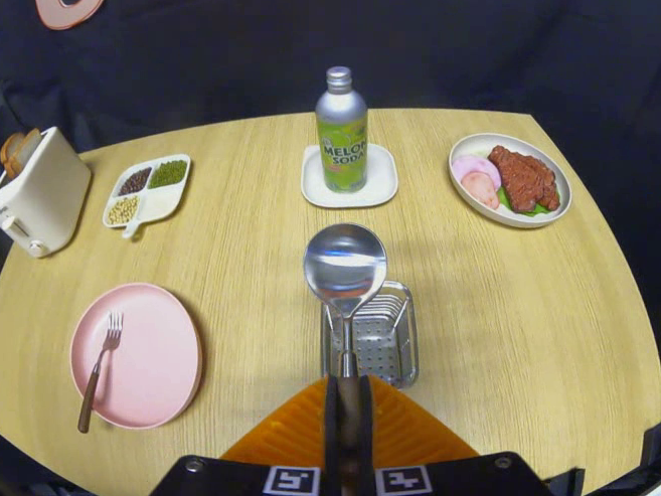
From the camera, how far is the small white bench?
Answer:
Not in this picture
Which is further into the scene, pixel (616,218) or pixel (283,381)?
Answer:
Pixel (616,218)
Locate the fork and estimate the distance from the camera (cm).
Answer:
(101,368), 31.9 cm
